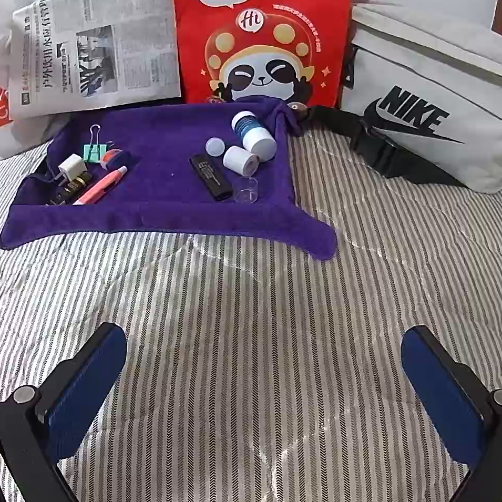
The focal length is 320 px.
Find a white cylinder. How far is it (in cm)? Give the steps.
Position in the image: (238, 159)
Edges: (225, 153), (256, 169)
Size in the image = √((256 − 225)² + (169 − 153)²) = 35 px
Actual size ≈ 4.0 cm
Distance = focal length × actual size ÷ size in the image = 320 × 4.0 ÷ 35 = 36.6 cm
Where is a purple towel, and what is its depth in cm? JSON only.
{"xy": [174, 128], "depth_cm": 43.5}
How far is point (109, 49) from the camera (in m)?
0.368
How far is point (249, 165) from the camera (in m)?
0.361
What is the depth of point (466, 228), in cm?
33.0
